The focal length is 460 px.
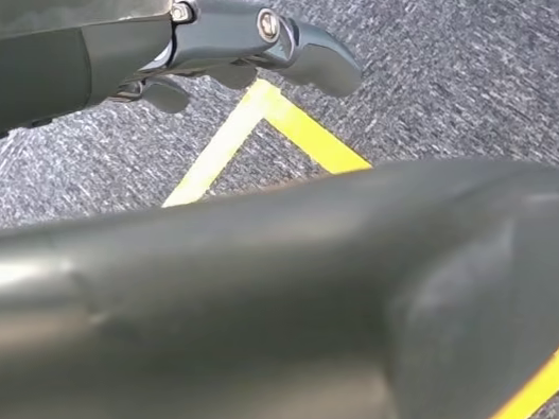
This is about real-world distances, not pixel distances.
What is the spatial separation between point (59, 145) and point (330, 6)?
497 mm

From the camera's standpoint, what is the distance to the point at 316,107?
2.182ft

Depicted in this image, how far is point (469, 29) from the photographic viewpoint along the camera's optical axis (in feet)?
2.066

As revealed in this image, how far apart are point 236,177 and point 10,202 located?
42.5 centimetres

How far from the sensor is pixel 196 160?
2.292 ft

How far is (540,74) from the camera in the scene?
1.998ft

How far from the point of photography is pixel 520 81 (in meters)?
0.614

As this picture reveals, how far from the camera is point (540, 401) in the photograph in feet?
1.925

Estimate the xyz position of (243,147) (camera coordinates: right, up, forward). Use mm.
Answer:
(-56, 92, 684)

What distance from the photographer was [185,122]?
0.707m

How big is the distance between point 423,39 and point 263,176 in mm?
288

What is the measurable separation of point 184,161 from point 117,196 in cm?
13.0

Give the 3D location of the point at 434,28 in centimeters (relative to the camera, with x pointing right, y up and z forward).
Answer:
(20.8, 24.7, 63.8)

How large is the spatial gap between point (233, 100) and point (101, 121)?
23.5cm

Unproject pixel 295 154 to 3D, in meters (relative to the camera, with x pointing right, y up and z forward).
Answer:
(0.021, 0.080, 0.667)

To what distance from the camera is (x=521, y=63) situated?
61.4cm

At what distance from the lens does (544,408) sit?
586mm

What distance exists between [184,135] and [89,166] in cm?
17.8
